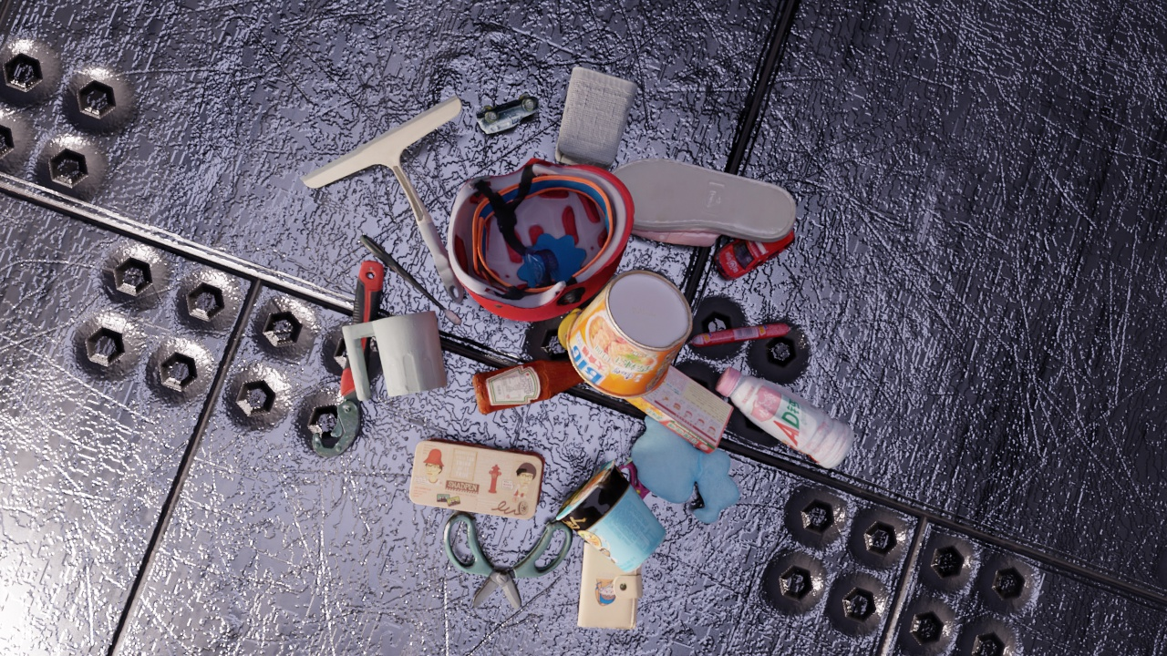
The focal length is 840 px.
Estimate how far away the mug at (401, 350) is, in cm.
110.8
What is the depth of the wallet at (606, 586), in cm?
115.2
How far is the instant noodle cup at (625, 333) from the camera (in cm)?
109.6
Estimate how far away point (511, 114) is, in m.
1.14
